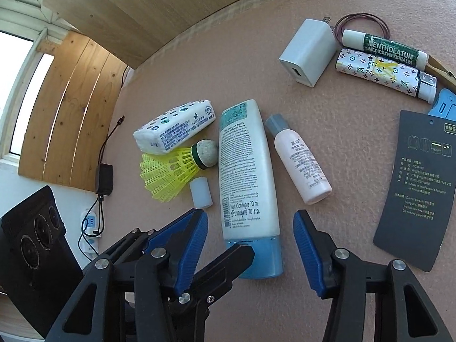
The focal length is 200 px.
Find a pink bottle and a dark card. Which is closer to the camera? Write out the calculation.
Pink bottle: pixel (301, 167), depth ≈ 12.9 cm
Dark card: pixel (418, 184), depth ≈ 9.4 cm
Comparison: 9.4 < 12.9
Answer: dark card
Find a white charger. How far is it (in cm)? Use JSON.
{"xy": [309, 51], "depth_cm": 12.5}
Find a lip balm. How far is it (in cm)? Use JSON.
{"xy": [384, 48], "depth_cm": 10.7}
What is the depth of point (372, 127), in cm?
12.2
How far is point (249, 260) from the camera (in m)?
0.116
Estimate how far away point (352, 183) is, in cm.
12.4
